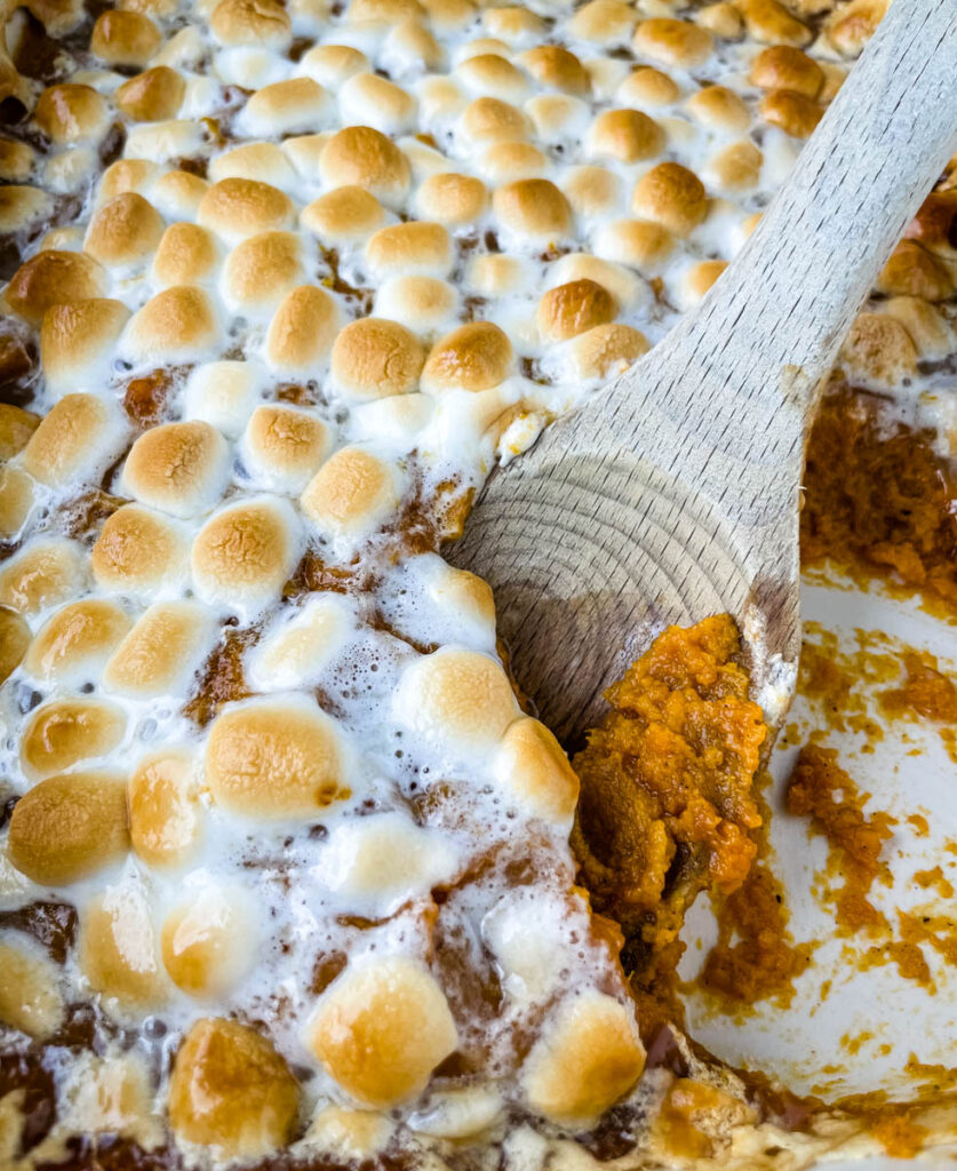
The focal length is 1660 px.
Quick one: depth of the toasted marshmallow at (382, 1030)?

It's roughly 7 in from the lens.

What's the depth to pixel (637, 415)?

Looks like 9 in.

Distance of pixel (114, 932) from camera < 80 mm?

no

